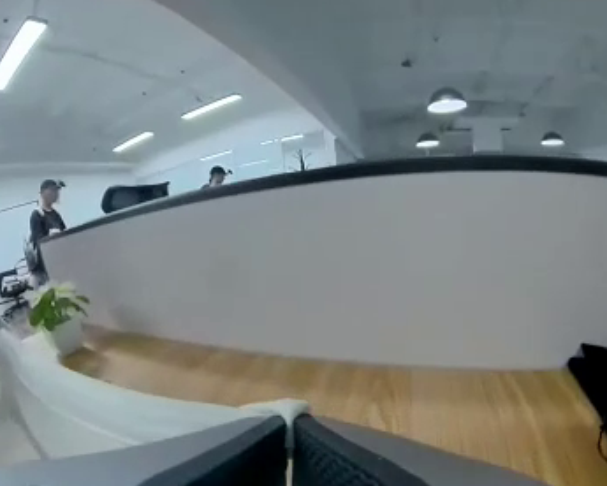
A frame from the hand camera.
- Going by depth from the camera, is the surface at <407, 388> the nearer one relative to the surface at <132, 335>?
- yes
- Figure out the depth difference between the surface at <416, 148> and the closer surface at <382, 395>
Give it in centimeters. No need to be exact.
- about 559 centimetres
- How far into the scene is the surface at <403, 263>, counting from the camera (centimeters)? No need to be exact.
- about 30 centimetres
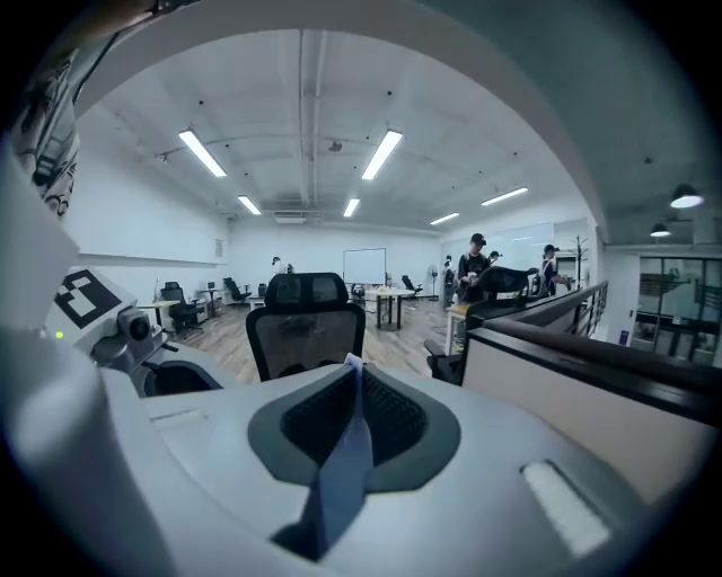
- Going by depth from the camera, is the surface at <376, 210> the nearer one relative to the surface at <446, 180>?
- no
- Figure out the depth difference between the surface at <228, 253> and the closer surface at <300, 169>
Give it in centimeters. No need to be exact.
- about 179 centimetres
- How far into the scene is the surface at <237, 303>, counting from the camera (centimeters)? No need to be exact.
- about 527 centimetres
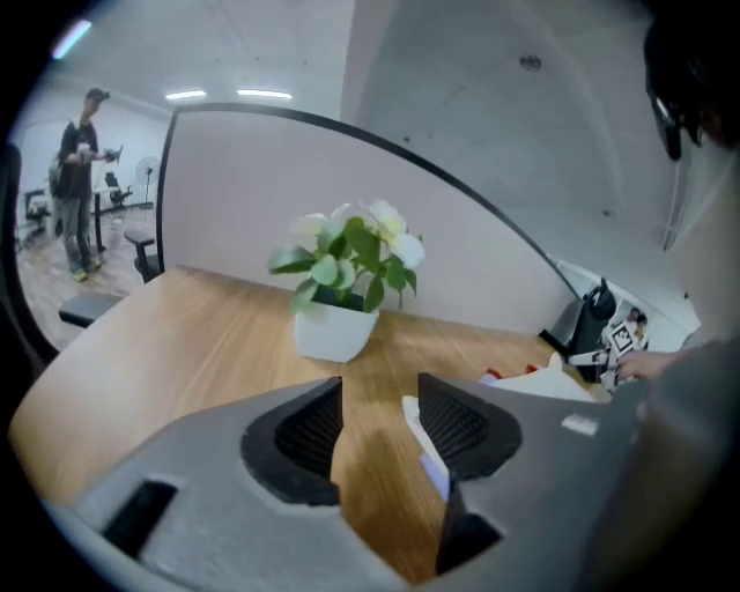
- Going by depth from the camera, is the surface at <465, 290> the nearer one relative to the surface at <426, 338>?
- no
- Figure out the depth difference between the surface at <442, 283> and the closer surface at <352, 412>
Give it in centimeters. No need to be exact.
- about 20 centimetres
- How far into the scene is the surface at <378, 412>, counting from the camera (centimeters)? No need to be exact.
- about 13 centimetres
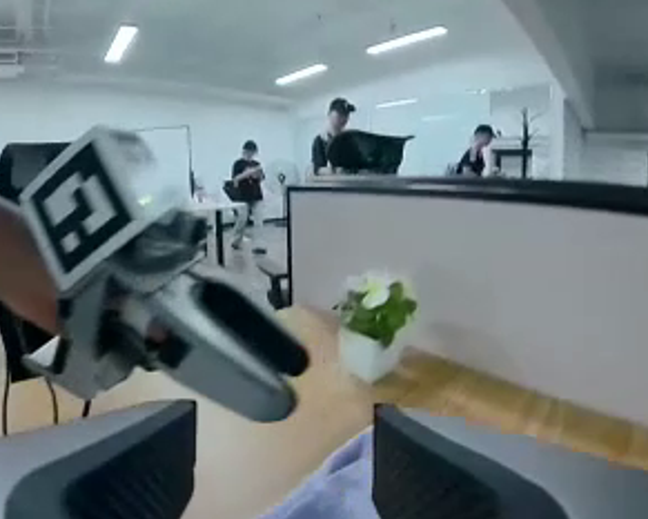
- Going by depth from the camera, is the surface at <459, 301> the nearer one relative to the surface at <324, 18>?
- yes
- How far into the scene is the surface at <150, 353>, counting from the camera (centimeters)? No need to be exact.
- about 17 centimetres
